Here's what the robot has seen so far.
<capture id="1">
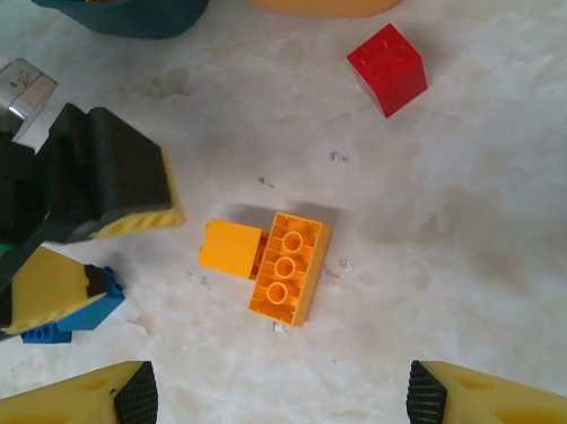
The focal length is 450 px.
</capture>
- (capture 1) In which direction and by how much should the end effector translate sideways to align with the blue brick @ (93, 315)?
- 5.4 inches to the left
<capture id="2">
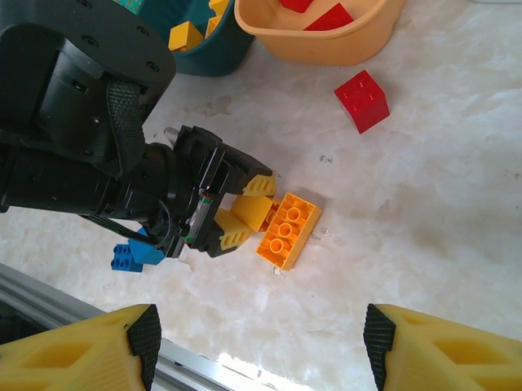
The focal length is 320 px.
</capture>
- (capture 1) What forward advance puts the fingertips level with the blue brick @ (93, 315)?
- 7.6 inches
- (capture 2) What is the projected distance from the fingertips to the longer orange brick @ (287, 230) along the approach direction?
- 7.3 inches
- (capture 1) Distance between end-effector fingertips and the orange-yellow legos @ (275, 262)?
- 7.3 inches
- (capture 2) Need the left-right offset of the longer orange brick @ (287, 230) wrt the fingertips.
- 1.0 inches to the right
